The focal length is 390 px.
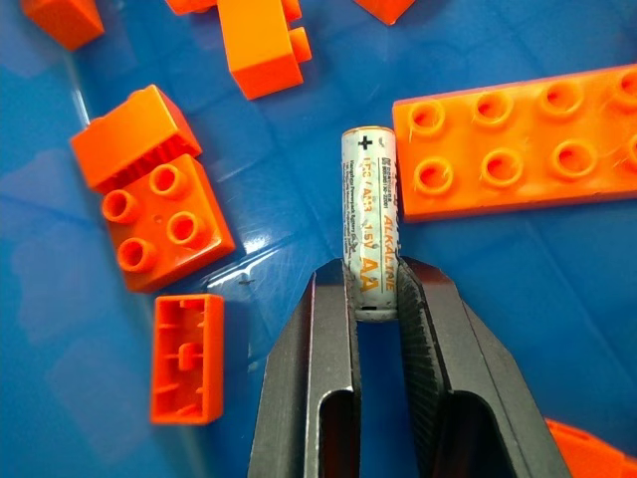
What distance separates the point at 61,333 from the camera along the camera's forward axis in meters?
0.113

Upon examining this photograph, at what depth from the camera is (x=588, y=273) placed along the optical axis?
95mm

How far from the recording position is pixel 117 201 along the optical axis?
112 millimetres

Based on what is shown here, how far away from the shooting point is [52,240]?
0.121 metres

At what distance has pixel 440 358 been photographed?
0.064m

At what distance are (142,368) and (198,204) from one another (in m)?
0.048

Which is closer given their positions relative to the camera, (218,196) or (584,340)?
(584,340)

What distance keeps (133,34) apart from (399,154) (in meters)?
0.110

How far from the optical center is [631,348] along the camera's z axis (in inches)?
3.56

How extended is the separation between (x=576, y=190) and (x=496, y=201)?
0.018 m

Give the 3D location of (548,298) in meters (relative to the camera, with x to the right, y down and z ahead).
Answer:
(0.058, 0.015, 0.096)

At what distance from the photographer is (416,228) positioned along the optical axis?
10.7 cm

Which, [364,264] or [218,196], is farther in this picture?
[218,196]

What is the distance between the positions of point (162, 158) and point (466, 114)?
86 millimetres

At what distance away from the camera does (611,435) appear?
8.7 centimetres

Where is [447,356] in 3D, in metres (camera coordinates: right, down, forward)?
(0.022, 0.019, 0.064)

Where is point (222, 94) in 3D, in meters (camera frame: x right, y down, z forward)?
(-0.030, -0.048, 0.129)

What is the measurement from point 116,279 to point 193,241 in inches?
1.25

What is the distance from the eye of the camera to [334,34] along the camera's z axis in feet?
0.415
